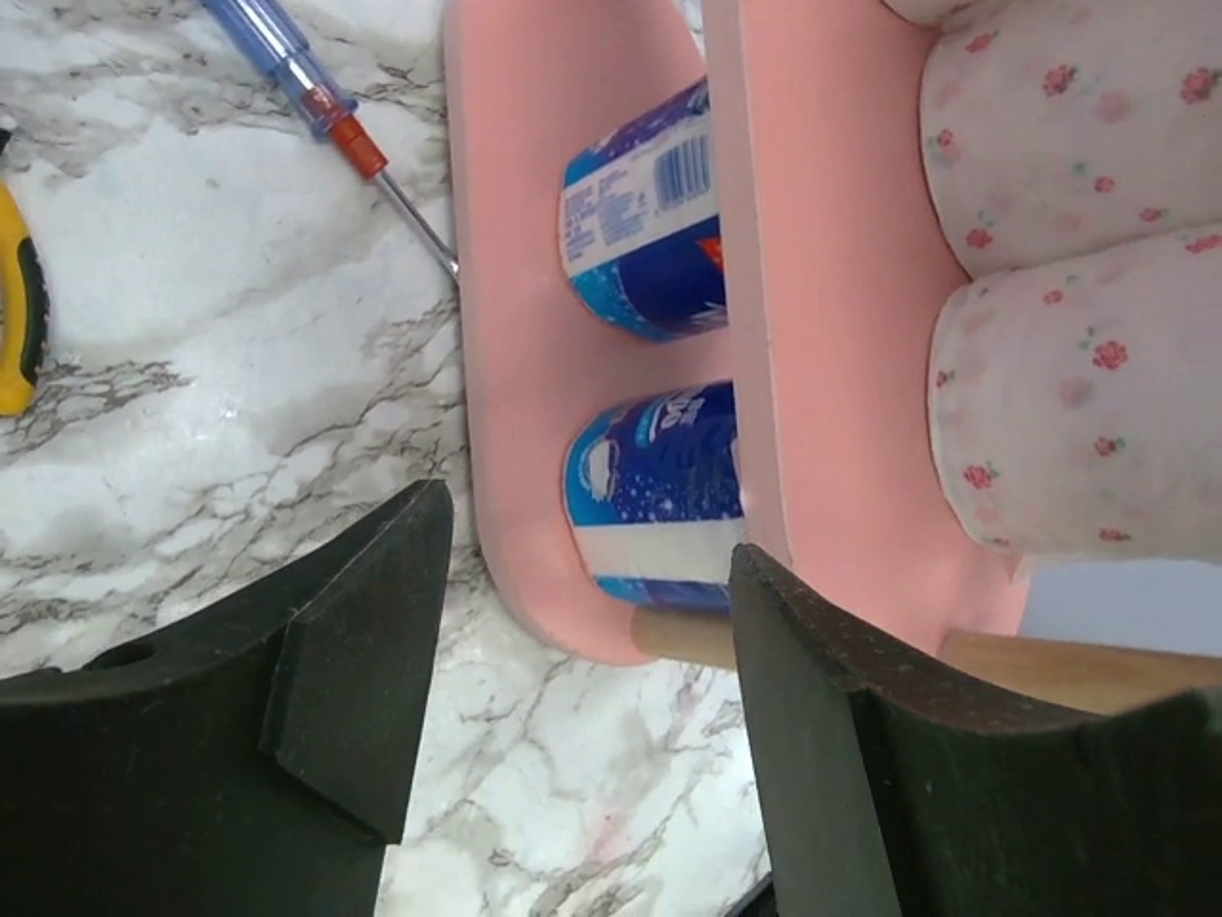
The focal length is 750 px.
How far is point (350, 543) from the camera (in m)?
0.12
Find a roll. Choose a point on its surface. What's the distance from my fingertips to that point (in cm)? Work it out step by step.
Where the fingertips would meet: at (584, 562), depth ≈ 14.9 cm
Roll: at (1075, 371), depth ≈ 23.2 cm
Ahead = object depth − fingertip depth = 23.2 − 14.9 = 8.3 cm
Right of the fingertips ≈ 15.0 cm
Down from the fingertips ≈ -4.9 cm
Distance = √(ahead² + right² + down²) = √(8.3² + 15.0² + (-4.9)²) = 17.8 cm
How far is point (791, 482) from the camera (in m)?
0.21
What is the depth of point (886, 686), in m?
0.08
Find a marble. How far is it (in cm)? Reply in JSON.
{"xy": [252, 381], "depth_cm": 30.6}
